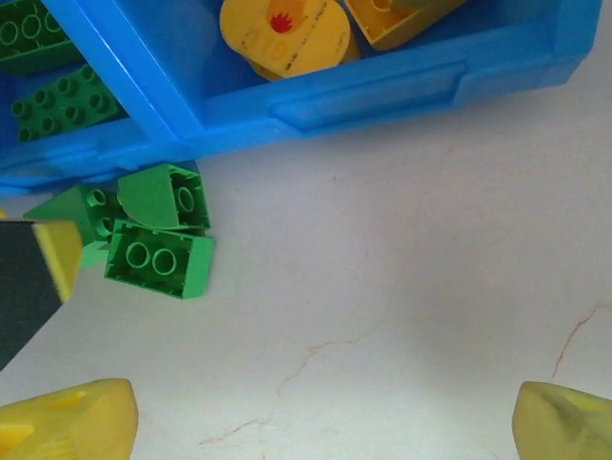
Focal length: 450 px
**Question:** I want the depth gap: how far behind the spot at (201, 135) is the spot at (71, 360)? (in inches)
**Answer:** The distance from the camera to the spot at (71, 360) exceeds that to the spot at (201, 135) by 3.1in.

**Question:** I want the depth gap: how far behind the spot at (583, 109) is the spot at (20, 398)? (in inches)
**Answer:** The distance from the camera to the spot at (20, 398) exceeds that to the spot at (583, 109) by 3.2in.

**Question:** farther from camera: the spot at (273, 308) or the spot at (177, 43)?
**Answer:** In this photo, of the spot at (273, 308) and the spot at (177, 43), the more distant one is the spot at (273, 308).

**Question:** What's the depth of the spot at (465, 384) in this frame? (in inches)
**Answer:** The z-distance from the camera to the spot at (465, 384) is 7.9in.

**Question:** From the spot at (20, 398), how far is the spot at (201, 135)? (in inches)
**Answer:** Between the spot at (20, 398) and the spot at (201, 135), the distance is 8.3in.

**Question:** Distance, the spot at (177, 43) to the spot at (273, 308)? (in inches)
**Answer:** Taking depth into account, the spot at (177, 43) and the spot at (273, 308) are 5.0in apart.

**Question:** Give me the direct distance from the spot at (465, 384) to the spot at (583, 109). (in inches)
**Answer:** A string stretched from the spot at (465, 384) to the spot at (583, 109) would measure 5.2in.

